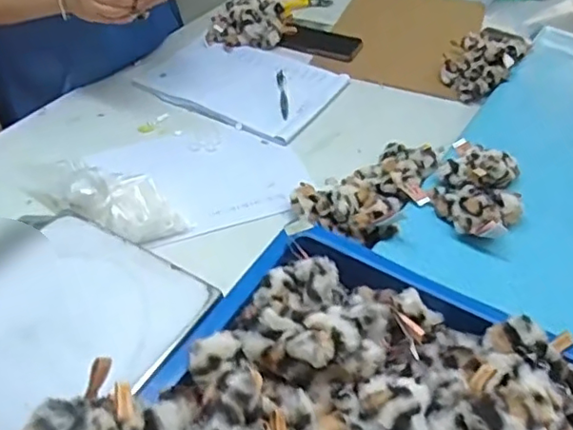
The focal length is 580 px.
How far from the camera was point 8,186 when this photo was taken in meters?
0.784

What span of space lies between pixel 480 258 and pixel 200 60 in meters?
0.598

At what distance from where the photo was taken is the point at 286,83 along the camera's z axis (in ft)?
3.180

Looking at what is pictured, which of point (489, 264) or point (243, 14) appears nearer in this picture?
point (489, 264)

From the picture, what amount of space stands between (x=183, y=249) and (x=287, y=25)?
21.80 inches

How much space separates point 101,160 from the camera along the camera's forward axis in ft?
2.697

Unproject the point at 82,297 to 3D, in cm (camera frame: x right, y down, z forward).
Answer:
(-18.6, 7.5, 53.0)

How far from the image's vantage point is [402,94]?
3.172 feet

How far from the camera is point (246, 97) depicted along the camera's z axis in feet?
3.101

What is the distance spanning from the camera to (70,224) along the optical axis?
0.594 m

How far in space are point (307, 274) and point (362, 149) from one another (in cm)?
38.9

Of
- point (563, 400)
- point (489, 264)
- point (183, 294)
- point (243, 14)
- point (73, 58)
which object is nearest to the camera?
point (563, 400)

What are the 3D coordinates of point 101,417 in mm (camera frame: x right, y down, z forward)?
(-114, 125, 359)

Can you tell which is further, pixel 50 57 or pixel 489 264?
pixel 50 57

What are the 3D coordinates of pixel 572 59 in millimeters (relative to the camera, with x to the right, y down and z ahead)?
(486, -264, 988)

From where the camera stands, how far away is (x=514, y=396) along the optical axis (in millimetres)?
386

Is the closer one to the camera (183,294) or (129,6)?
(183,294)

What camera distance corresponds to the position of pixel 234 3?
103.2 cm

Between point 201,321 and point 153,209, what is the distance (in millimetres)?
249

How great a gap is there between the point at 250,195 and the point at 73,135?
28.2 centimetres

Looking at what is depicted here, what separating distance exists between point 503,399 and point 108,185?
0.522 m

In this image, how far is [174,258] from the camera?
0.708m

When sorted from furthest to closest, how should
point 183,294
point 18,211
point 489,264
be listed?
point 18,211
point 489,264
point 183,294
